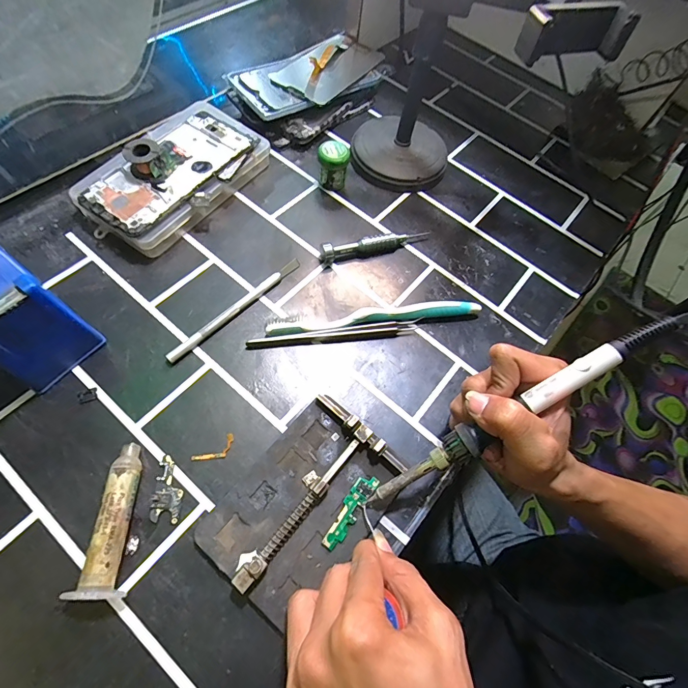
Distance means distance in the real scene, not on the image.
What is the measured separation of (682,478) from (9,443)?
5.055 feet

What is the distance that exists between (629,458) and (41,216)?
57.54 inches

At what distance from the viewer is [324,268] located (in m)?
0.36

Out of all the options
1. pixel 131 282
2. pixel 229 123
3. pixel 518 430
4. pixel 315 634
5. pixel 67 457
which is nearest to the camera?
pixel 315 634

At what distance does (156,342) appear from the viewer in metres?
0.31

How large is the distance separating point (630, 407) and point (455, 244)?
1183mm

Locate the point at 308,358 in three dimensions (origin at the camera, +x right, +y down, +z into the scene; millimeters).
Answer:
(-29, 12, 315)

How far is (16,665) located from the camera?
21.5 centimetres

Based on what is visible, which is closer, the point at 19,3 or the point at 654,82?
the point at 19,3

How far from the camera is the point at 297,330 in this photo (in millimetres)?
315

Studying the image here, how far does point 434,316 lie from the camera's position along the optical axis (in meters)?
0.34

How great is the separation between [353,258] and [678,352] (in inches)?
59.81

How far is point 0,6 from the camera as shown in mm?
268

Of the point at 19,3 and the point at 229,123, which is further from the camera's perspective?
the point at 229,123

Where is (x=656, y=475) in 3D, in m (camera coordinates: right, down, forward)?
(0.921, 0.387, 1.138)

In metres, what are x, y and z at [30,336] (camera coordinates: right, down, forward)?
(-0.205, -0.005, 0.252)

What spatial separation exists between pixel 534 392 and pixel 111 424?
0.29m

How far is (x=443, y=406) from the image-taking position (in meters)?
0.31

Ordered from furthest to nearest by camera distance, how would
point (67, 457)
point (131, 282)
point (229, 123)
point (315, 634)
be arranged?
point (229, 123)
point (131, 282)
point (67, 457)
point (315, 634)

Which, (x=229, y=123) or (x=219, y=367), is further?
(x=229, y=123)

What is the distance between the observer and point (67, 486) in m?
0.26

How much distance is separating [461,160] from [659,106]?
0.28m

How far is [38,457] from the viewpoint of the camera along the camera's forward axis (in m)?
0.26
